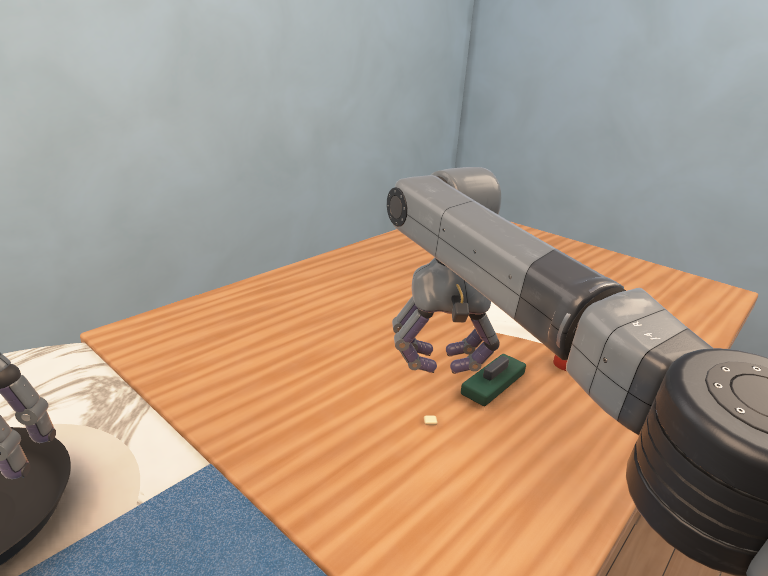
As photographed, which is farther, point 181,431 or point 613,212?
point 613,212

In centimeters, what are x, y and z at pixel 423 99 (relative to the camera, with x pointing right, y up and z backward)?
(21.3, 101.7, -280.3)

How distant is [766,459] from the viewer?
0.266 m

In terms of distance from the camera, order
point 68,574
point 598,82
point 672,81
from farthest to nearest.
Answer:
1. point 598,82
2. point 672,81
3. point 68,574

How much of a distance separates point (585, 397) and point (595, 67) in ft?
6.961

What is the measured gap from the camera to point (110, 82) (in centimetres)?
164.2

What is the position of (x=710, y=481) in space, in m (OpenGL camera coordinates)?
(0.181, -0.107, -0.288)

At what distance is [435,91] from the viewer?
285.6 centimetres

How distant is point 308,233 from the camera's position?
2498mm

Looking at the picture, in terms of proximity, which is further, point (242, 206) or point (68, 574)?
point (242, 206)

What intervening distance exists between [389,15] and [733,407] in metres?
2.520

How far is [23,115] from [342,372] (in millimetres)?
1271

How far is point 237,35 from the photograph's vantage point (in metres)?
1.902

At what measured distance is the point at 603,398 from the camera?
0.395 m

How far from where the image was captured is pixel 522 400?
951 millimetres

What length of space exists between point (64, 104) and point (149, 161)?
0.308 metres

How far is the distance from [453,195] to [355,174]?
207.3 centimetres

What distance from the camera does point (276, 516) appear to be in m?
0.696

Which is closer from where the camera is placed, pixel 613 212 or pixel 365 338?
pixel 365 338

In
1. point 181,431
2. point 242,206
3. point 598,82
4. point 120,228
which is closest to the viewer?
point 181,431

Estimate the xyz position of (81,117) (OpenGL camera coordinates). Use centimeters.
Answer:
(-93.9, 52.9, -161.4)

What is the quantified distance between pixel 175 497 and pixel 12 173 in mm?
1300

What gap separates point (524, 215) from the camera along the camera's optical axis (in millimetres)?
3019
